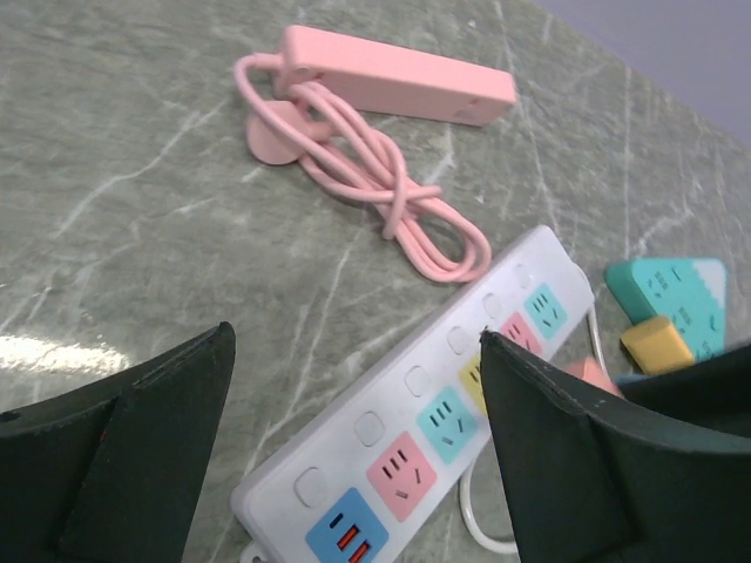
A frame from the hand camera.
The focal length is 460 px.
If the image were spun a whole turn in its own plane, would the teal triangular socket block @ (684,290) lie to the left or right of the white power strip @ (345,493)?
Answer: right
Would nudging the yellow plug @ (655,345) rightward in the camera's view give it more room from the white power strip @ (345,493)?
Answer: yes
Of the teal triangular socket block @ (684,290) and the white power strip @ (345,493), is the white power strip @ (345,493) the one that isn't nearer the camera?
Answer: no
